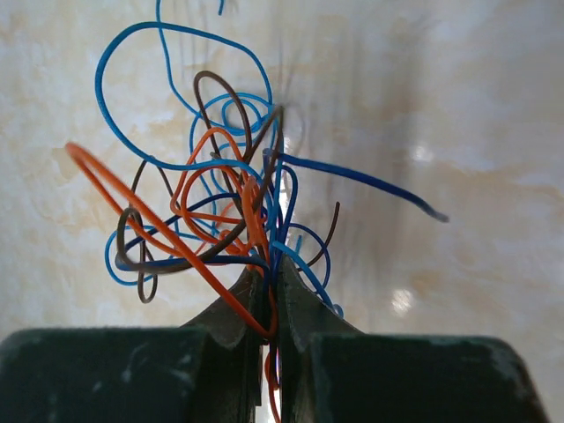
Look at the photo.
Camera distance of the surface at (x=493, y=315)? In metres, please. The z-distance from the camera to the surface at (x=493, y=315) is 0.146 m.
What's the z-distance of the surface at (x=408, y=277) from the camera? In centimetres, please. In this image, the depth of the surface at (x=408, y=277) is roughly 15.9 cm.
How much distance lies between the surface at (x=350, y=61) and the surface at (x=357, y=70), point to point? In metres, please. The surface at (x=357, y=70) lies at a distance from the surface at (x=350, y=61) of about 0.005 m.
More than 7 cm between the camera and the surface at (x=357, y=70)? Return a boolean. true
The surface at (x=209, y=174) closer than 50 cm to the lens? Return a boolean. true
